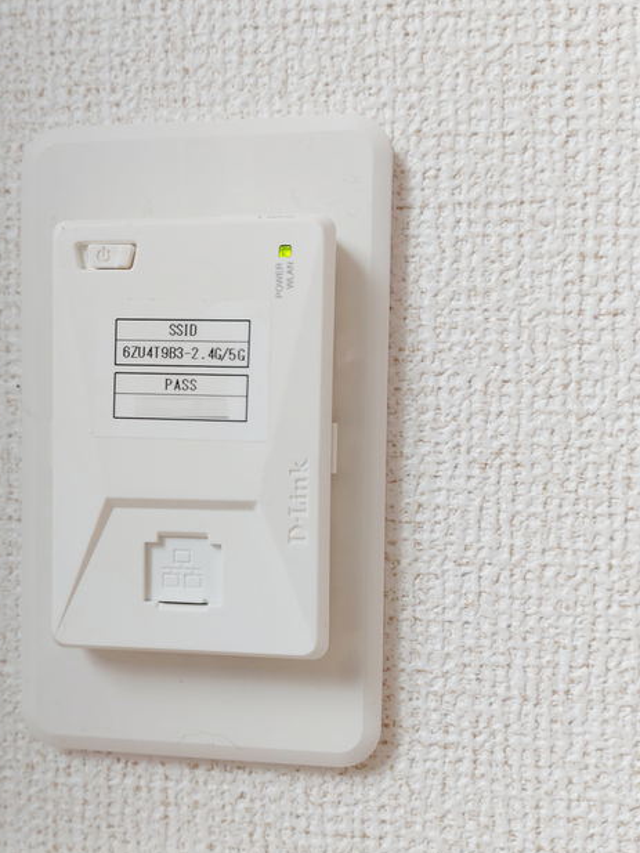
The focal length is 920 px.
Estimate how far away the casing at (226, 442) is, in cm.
16.6
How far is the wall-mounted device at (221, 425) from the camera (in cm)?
16.6
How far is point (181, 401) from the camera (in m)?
0.159
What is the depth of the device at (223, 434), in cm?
16.6
